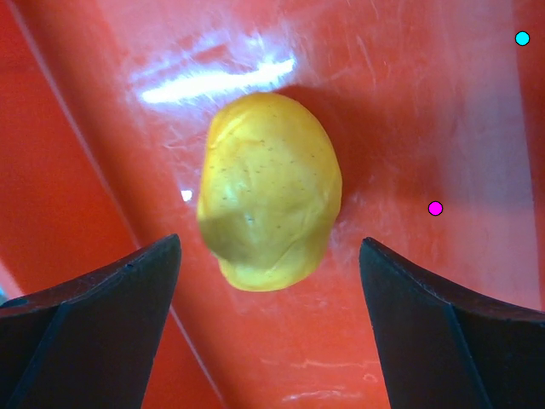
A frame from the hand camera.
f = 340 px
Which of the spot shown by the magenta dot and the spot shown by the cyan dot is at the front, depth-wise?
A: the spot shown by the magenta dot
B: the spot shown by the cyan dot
B
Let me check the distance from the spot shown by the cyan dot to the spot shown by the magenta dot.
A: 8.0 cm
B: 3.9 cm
A
